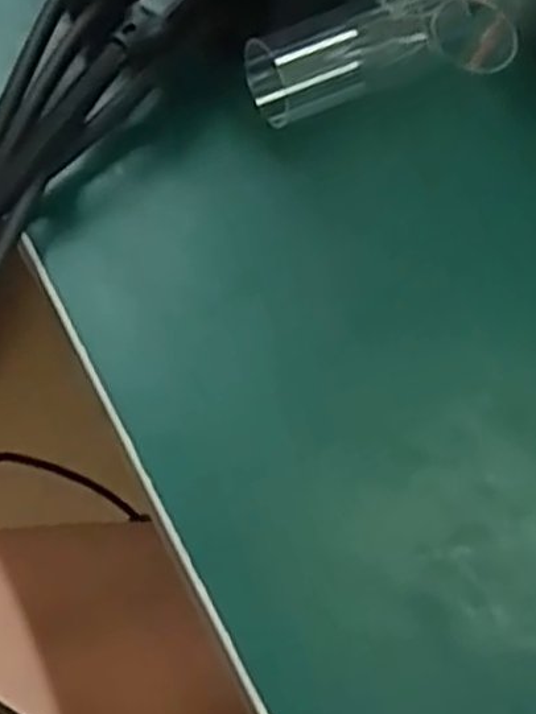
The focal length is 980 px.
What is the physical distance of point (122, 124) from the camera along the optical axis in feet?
0.758

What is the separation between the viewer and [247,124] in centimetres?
23.8

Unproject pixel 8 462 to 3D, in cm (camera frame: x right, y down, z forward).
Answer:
(-15.3, 6.2, 56.4)

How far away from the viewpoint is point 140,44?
0.711ft

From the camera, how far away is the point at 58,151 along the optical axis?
8.56 inches

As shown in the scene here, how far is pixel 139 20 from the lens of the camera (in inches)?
8.37

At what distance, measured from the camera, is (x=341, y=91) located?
0.778ft

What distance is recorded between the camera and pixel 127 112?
23.2 cm

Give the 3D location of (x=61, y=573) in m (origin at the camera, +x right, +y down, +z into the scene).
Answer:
(-0.090, 0.094, 0.420)

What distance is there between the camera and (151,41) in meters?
0.218

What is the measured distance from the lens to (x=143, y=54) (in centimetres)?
22.2
